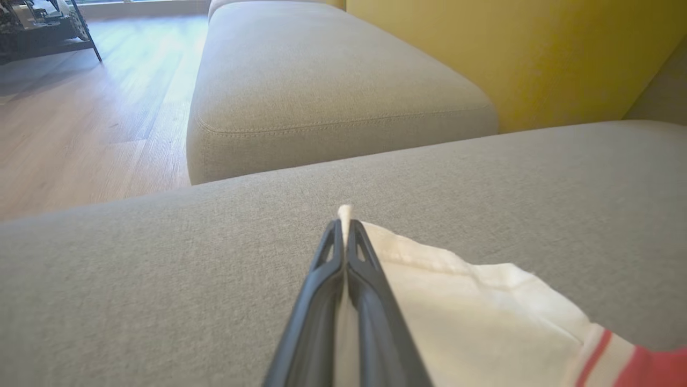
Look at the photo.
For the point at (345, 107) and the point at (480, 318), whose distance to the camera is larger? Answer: The point at (345, 107).
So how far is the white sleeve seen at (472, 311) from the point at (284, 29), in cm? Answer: Roughly 82.4cm.
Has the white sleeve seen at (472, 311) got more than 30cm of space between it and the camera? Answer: No.
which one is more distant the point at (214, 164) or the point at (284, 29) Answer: The point at (284, 29).
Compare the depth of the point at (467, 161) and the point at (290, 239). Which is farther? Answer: The point at (467, 161).
